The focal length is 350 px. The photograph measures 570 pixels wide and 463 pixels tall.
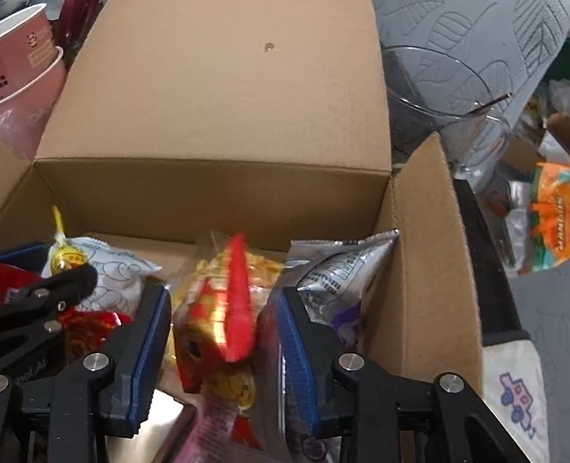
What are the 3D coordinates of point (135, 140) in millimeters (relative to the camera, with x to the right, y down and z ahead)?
(-88, -54, 185)

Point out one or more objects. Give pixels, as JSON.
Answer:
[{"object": "red-gold packet", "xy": [231, 309]}]

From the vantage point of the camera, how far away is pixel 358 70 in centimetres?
18.2

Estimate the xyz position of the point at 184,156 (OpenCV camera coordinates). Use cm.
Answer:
(-5.5, -4.1, 17.9)

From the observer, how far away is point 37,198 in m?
0.20

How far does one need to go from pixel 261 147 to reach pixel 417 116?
0.291 feet

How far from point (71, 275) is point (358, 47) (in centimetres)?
20.7

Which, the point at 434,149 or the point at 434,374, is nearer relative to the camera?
the point at 434,374

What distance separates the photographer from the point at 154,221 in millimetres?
225

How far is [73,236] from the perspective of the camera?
0.24 metres

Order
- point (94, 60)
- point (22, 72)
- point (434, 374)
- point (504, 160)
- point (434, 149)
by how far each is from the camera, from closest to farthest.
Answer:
point (434, 374) → point (434, 149) → point (22, 72) → point (94, 60) → point (504, 160)

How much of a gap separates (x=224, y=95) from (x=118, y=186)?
0.292ft

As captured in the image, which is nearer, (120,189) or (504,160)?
(120,189)

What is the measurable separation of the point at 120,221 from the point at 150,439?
154mm

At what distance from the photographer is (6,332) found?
0.09 m

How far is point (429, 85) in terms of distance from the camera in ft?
0.72

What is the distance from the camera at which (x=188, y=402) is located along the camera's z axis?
0.15 meters

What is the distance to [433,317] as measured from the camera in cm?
11.0
